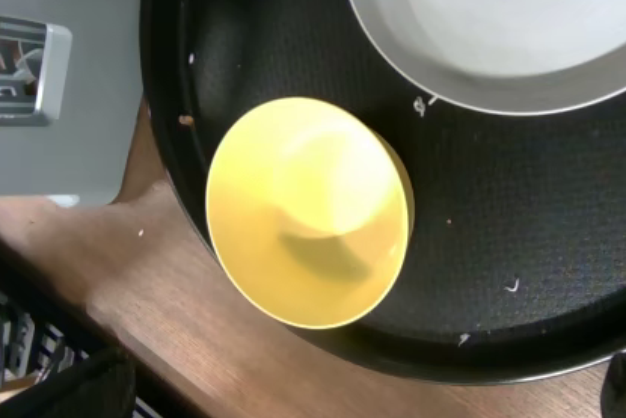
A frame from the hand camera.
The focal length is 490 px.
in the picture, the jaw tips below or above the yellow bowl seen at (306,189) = below
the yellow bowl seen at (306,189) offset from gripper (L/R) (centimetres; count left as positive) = 4
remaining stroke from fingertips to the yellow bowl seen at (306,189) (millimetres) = 203
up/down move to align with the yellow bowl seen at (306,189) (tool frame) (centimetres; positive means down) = 5
